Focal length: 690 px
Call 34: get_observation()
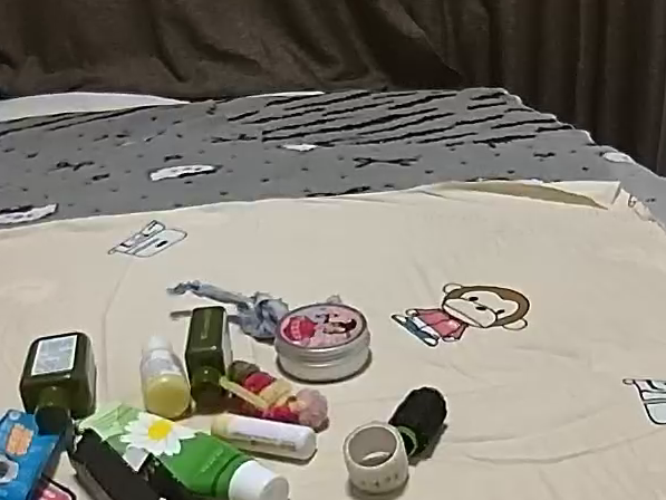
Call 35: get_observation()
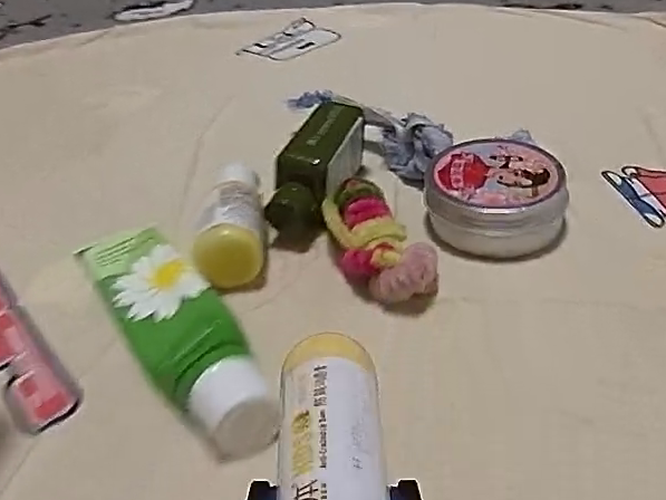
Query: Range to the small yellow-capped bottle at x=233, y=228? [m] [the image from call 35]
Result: I'd estimate 0.291m.
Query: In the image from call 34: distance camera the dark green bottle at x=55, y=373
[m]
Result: Roughly 0.433m from the viewpoint.
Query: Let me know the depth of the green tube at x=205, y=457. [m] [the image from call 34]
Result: About 0.389m.
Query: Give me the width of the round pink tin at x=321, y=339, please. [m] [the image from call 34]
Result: About 0.067m.
